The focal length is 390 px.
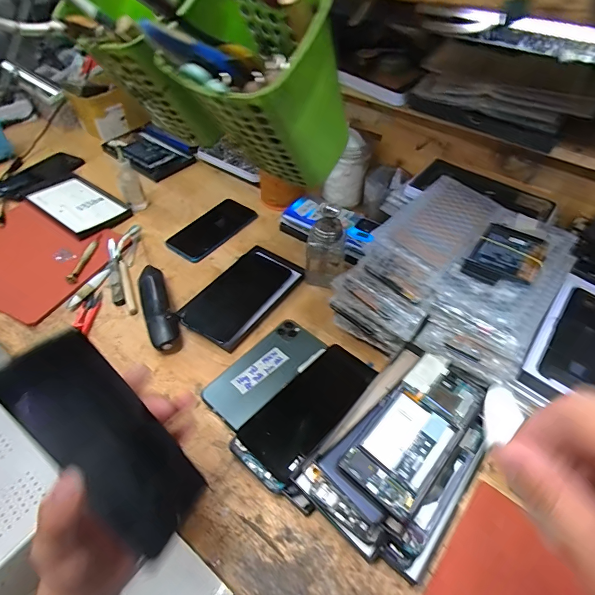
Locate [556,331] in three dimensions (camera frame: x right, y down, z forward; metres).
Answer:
(0.274, 0.036, 0.418)

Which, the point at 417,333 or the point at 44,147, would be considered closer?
the point at 417,333

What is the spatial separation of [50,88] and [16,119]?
108mm

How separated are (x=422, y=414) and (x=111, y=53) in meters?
0.387

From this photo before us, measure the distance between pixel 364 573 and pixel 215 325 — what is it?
32.2 cm

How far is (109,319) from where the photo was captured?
52.7 cm

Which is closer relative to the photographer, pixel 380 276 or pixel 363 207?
pixel 380 276

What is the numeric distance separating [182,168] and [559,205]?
2.079 feet

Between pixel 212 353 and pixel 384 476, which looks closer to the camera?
pixel 384 476

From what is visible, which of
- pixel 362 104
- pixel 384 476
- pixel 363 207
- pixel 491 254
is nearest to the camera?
pixel 384 476

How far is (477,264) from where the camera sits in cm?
40.3

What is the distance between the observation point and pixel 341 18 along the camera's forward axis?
51.3 cm

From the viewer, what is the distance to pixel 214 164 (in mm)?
759

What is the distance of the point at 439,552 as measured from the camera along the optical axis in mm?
363

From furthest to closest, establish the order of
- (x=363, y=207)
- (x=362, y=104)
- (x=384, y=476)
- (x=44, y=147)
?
(x=44, y=147)
(x=363, y=207)
(x=362, y=104)
(x=384, y=476)

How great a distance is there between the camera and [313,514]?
15.11 inches

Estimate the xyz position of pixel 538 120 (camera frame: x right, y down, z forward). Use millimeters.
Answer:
(261, -192, 427)

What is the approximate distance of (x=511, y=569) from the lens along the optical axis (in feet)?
1.149

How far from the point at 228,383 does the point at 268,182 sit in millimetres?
356

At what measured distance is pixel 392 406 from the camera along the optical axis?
1.270 feet

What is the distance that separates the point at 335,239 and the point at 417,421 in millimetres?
257

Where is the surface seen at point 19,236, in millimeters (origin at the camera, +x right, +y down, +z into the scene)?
(-677, -149, 949)

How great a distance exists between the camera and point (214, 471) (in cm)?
40.4
